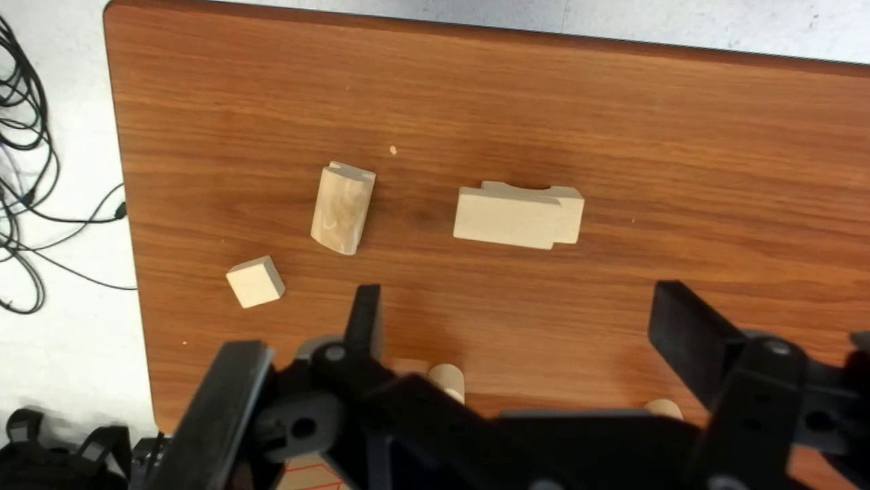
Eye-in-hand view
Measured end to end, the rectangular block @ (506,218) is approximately 0.059 m.
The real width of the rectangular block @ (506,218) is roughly 0.031 m.
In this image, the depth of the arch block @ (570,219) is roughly 0.306 m.
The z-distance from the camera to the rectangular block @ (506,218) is 0.297 m.
